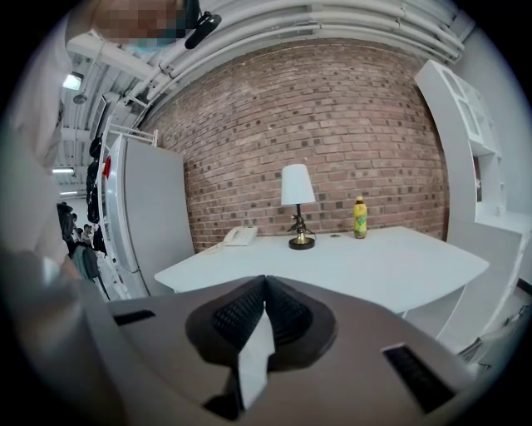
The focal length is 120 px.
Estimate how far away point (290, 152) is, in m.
0.758
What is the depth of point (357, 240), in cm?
54.2
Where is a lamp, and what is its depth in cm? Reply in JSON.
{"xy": [298, 193], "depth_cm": 51.5}
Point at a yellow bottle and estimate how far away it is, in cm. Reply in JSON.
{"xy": [361, 210], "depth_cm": 52.5}
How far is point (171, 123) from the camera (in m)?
1.039
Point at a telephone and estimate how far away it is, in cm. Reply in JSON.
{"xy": [241, 235], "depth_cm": 76.6}
